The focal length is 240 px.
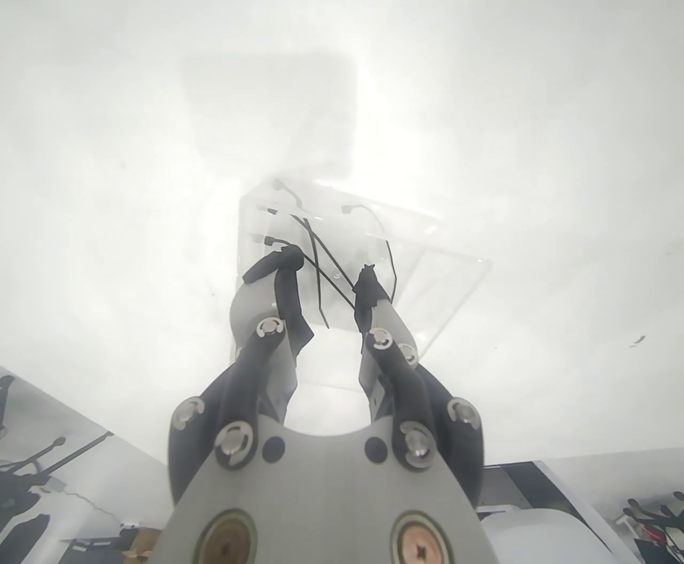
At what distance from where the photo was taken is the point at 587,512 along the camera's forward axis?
0.343 meters

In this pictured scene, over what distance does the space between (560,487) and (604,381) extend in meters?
0.342

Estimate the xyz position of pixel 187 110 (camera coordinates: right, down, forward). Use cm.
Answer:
(-6.1, -7.3, 10.2)

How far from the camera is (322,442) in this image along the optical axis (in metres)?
0.060

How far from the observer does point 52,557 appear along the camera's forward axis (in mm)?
2744

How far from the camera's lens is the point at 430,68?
0.307 ft

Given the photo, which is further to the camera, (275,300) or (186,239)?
(186,239)

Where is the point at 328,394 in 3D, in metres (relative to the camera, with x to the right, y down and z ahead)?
(0.000, 0.103, 0.214)

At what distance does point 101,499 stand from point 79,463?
0.777 m

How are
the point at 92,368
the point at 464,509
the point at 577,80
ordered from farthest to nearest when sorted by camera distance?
the point at 92,368 → the point at 577,80 → the point at 464,509

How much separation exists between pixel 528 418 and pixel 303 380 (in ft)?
0.736

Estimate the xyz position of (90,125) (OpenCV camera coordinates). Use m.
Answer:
(-0.106, -0.068, 0.106)

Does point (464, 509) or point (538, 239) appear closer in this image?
point (464, 509)

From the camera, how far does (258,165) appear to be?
4.44 inches

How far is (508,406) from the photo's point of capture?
0.221 m

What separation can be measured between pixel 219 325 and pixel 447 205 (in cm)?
16.2

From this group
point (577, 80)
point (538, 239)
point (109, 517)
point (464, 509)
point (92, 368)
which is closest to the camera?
point (464, 509)

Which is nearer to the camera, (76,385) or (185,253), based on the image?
(185,253)

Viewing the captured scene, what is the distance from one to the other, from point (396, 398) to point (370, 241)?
85 mm

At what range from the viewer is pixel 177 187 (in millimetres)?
119

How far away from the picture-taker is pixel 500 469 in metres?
0.564

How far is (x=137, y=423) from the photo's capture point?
0.245 m

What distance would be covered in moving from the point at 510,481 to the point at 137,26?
0.852 metres
